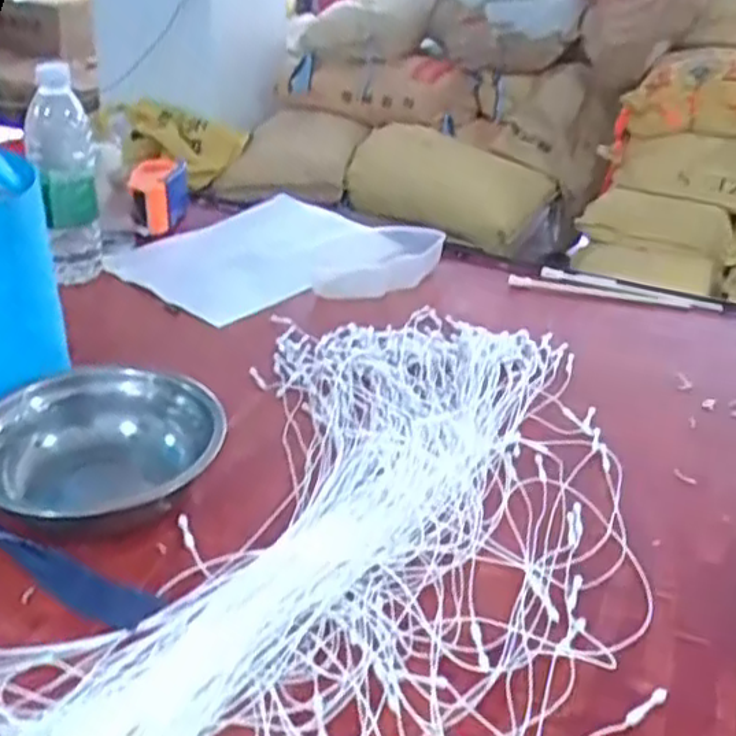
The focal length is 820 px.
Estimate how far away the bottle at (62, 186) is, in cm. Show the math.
Edges: (45, 61), (85, 283)
True size ~ 22.4 cm
Size in pixels = sqrt((85 - 45)**2 + (283 - 61)**2) = 226 px
Distance = focal length * true size / size in pixels = 820 * 22.4 / 226 = 81.3 cm
